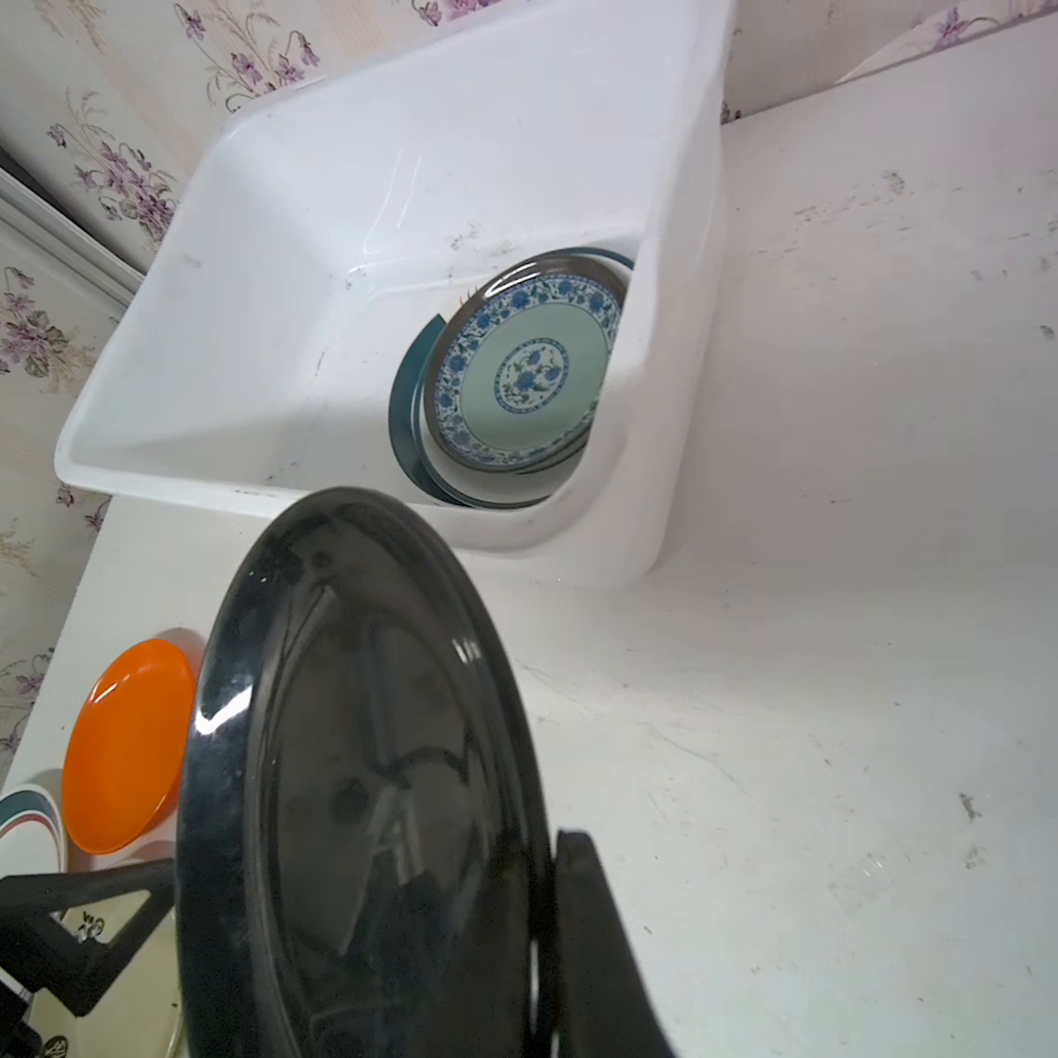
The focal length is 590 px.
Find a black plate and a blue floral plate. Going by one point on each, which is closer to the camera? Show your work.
Black plate: pixel (362, 817), depth ~ 13.0 cm
Blue floral plate: pixel (521, 350), depth ~ 41.6 cm
Compare the depths: 13.0 < 41.6
Closer to the camera: black plate
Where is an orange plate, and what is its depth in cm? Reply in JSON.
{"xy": [122, 773], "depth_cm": 47.3}
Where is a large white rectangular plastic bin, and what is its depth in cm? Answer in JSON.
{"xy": [527, 137], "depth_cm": 41.8}
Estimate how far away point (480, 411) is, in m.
0.412
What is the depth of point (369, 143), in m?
0.460
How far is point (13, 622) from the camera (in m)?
0.622
